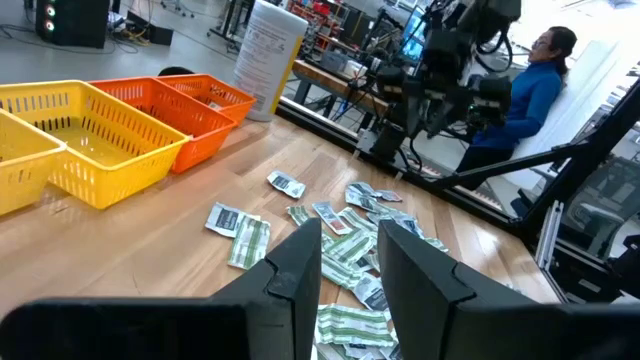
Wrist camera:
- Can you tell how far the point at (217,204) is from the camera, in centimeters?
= 37.8
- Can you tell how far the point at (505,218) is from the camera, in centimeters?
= 75.2
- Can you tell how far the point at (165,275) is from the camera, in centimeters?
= 26.9
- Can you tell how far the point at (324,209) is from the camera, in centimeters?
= 47.1
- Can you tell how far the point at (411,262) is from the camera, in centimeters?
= 7.6
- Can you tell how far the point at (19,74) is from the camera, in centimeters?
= 219.3
